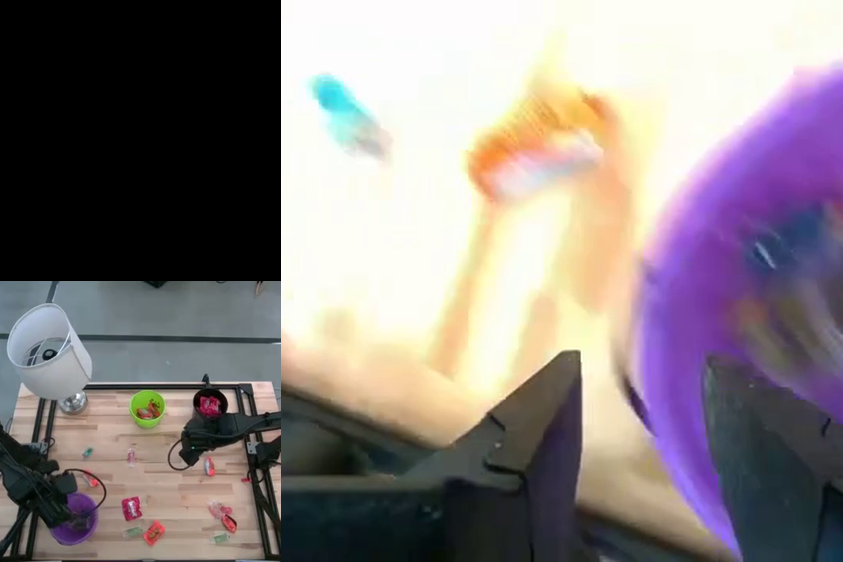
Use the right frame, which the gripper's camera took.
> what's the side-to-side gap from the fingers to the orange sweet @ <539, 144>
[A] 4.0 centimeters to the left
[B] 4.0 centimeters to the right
[A]
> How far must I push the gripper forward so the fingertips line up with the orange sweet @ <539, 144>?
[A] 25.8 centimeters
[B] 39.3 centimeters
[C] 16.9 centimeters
[C]
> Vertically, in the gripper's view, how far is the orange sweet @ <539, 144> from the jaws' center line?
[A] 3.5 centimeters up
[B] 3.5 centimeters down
[A]
